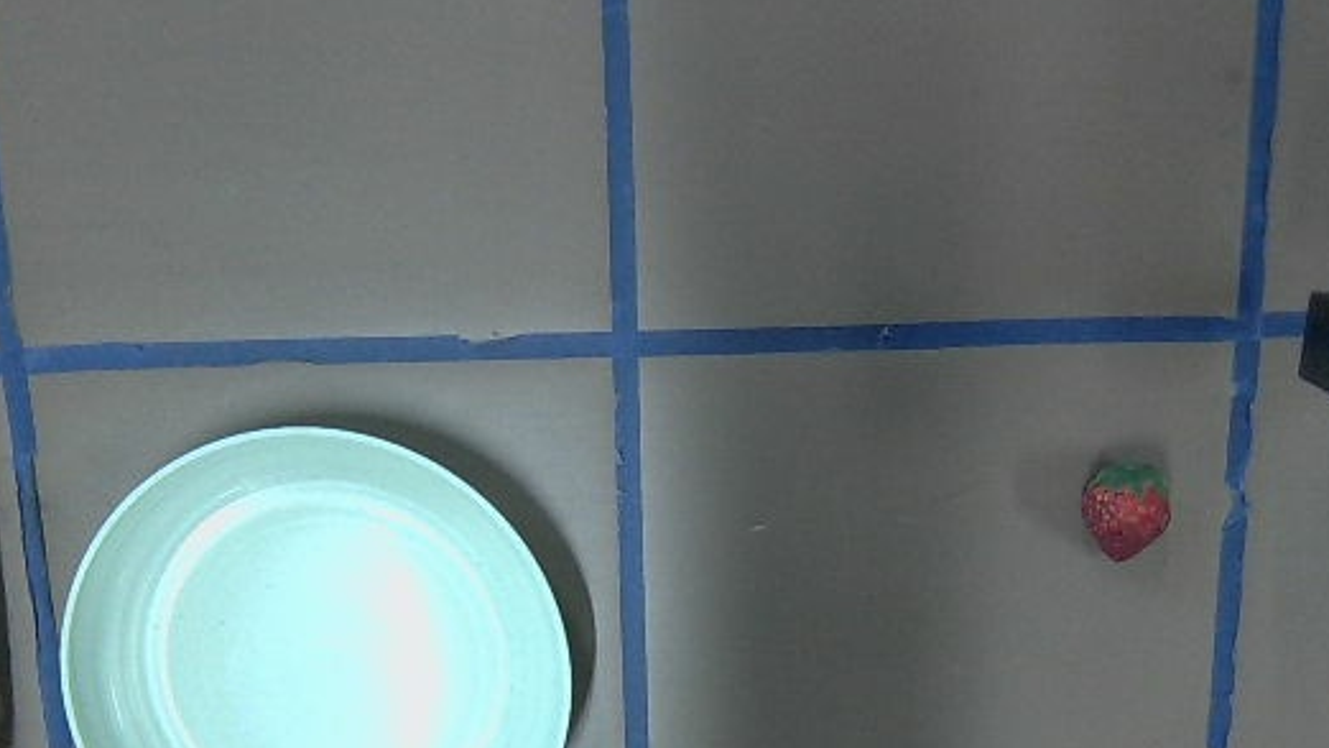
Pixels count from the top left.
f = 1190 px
The estimated width of the strawberry seen at column 1128, row 499 is 3.0 cm.
